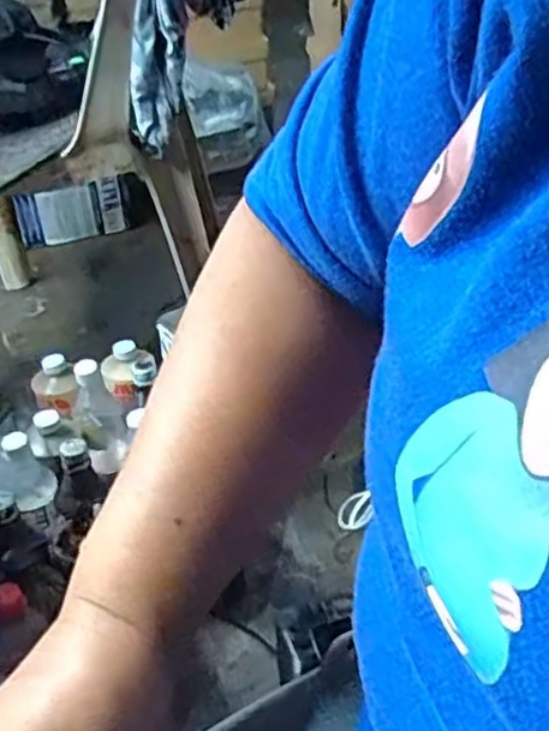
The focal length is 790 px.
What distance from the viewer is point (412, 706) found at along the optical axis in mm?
207

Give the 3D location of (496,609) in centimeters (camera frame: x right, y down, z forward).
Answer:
(4.3, 4.7, 15.7)

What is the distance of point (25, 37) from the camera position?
3.254 feet

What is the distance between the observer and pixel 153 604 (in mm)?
283

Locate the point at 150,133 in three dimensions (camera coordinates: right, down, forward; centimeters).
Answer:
(-16.2, -30.0, 101.7)

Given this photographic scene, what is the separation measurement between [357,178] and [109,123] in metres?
0.757

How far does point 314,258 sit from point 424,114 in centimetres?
8.9

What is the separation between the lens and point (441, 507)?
172mm

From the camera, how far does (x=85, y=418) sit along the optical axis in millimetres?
984

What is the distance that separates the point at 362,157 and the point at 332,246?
0.045 metres

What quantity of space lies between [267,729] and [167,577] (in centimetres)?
8.4

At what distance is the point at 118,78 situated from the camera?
93.7cm

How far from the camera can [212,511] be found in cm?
29.7

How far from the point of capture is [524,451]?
0.158 metres

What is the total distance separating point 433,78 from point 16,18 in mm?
936

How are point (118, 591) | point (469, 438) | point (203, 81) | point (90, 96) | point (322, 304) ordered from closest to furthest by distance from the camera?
point (469, 438) → point (118, 591) → point (322, 304) → point (90, 96) → point (203, 81)

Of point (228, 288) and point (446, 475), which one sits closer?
point (446, 475)

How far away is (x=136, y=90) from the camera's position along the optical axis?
981 millimetres

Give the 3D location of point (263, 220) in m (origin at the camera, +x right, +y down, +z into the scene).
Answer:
(-0.005, -0.060, 0.331)

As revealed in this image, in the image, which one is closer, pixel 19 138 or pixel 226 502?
pixel 226 502

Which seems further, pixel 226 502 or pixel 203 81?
pixel 203 81

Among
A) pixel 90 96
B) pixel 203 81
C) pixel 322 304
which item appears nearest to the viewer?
pixel 322 304

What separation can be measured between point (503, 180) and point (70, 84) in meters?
0.943
